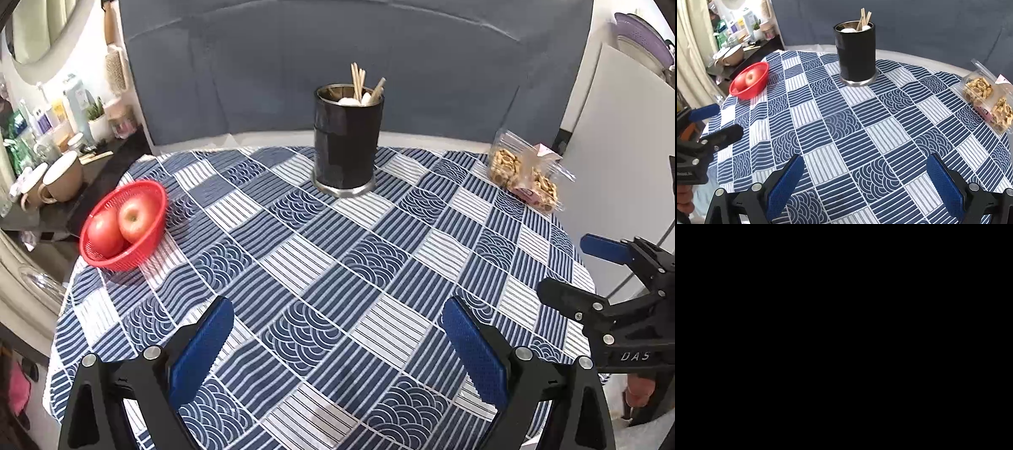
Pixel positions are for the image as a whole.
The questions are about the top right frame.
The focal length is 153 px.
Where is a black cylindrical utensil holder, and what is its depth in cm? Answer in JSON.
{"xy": [856, 53], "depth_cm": 35.4}
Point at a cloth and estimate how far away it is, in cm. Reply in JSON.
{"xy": [863, 135], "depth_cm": 32.4}
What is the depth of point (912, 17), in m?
0.40
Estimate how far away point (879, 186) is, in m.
0.25
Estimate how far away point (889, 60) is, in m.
0.50
